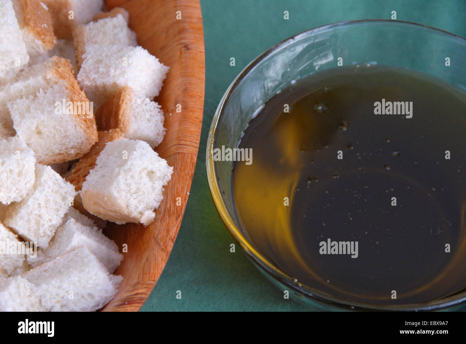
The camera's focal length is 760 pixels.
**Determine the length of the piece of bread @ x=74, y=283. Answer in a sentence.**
It measures roughly 27 mm.

